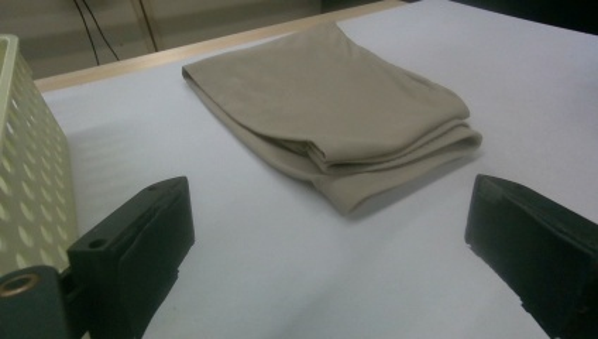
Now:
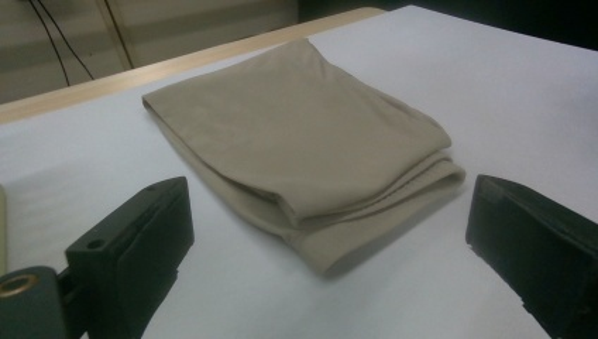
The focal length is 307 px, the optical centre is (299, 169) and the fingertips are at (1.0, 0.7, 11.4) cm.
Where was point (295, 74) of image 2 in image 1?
[323, 51]
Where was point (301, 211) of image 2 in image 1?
[330, 156]
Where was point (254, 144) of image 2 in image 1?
[285, 109]
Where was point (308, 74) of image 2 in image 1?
[335, 52]
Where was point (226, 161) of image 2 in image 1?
[260, 122]
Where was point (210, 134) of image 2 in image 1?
[245, 100]
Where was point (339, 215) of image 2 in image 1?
[363, 165]
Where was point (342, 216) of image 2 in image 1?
[365, 167]
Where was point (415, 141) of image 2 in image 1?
[434, 109]
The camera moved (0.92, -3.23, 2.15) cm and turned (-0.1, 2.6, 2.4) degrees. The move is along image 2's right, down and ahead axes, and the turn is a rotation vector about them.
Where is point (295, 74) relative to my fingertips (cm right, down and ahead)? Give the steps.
In image 1: (323, 51)
Lens distortion: small
Corrected for the turn = (323, 51) rotated by (0.1, -2.6, -2.4) degrees = (304, 50)
Disparity in y = 50 − 74 = -24 px
Pixels from centre = 50 − 169 = -119 px
Depth = (focal length × move down − pixels from centre × move ahead) ÷ disparity = (307 × (-3.23) − (-119) × 2.15) ÷ (-24) = (-991.61 − (-255.85)) ÷ (-24) = -735.76 ÷ (-24) = 30.7 cm
Right of the camera = (x − centre x) × depth ÷ focal length = (295 − 299) × 30.7 ÷ 307 = -0.4 cm
Down from the camera = (y − centre y) × depth ÷ focal length = (74 − 169) × 30.7 ÷ 307 = -9.5 cm
From the fingertips = (right, down, depth) − fingertips = (-0.4, -9.5, 30.7) − (1.0, 0.7, 11.4) = (-1.4, -10.2, 19.3) cm
If I closed now, would that point be between the fingertips? no
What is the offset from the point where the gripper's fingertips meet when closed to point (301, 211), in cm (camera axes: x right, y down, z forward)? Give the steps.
In image 1: (330, 156)
Lens distortion: small
Corrected for the turn = (330, 156) rotated by (0.1, -2.6, -2.4) degrees = (315, 155)
Disparity in y = 155 − 211 = -56 px
Pixels from centre = 155 − 169 = -14 px
Depth = (focal length × move down − pixels from centre × move ahead) ÷ disparity = (307 × (-3.23) − (-14) × 2.15) ÷ (-56) = (-991.61 − (-30.1)) ÷ (-56) = -961.51 ÷ (-56) = 17.2 cm
Right of the camera = (x − centre x) × depth ÷ focal length = (301 − 299) × 17.2 ÷ 307 = 0.1 cm
Down from the camera = (y − centre y) × depth ÷ focal length = (211 − 169) × 17.2 ÷ 307 = 2.4 cm
From the fingertips = (right, down, depth) − fingertips = (0.1, 2.4, 17.2) − (1.0, 0.7, 11.4) = (-0.9, 1.7, 5.8) cm
If I closed now, would that point be between the fingertips? no
